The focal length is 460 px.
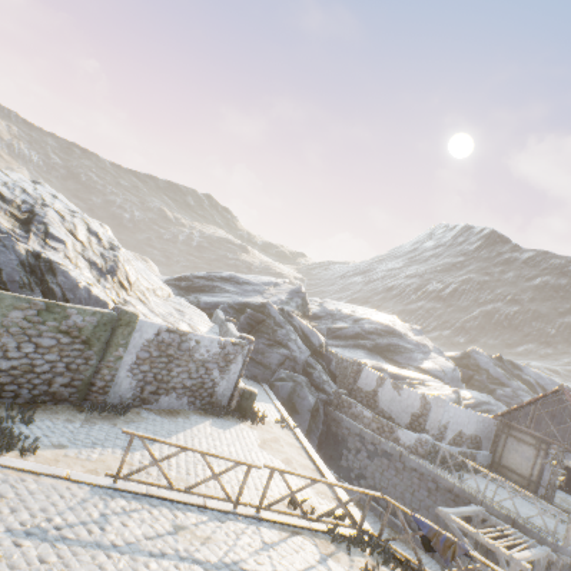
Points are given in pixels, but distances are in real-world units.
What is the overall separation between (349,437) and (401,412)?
10.7 feet

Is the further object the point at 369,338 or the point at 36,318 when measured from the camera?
the point at 369,338

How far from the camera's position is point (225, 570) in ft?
30.5

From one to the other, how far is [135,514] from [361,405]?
60.6 feet

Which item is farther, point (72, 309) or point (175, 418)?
point (175, 418)

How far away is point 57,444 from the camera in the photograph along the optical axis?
477 inches

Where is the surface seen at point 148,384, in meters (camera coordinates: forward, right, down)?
(16.68, -4.73, 3.45)

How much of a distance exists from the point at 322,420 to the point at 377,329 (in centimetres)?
1471

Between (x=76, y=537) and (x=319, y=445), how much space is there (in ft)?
64.8

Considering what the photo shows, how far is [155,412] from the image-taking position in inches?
659

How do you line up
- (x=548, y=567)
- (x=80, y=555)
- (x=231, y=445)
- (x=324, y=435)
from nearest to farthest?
1. (x=80, y=555)
2. (x=231, y=445)
3. (x=548, y=567)
4. (x=324, y=435)

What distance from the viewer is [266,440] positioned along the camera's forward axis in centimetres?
1797

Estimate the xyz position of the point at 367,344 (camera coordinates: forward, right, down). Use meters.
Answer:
(38.39, 6.99, 4.96)

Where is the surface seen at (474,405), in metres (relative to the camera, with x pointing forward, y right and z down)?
(36.18, 15.28, 9.69)

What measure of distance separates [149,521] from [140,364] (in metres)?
6.88

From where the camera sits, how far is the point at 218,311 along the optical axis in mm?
30937

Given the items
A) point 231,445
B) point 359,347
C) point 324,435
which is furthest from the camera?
point 359,347

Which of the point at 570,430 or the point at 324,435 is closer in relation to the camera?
the point at 570,430

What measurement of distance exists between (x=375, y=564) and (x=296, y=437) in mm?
8265

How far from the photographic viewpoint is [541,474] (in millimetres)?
23772

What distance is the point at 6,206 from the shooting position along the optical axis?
21058mm

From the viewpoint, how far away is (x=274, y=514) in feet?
39.7

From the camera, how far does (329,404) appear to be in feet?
93.0
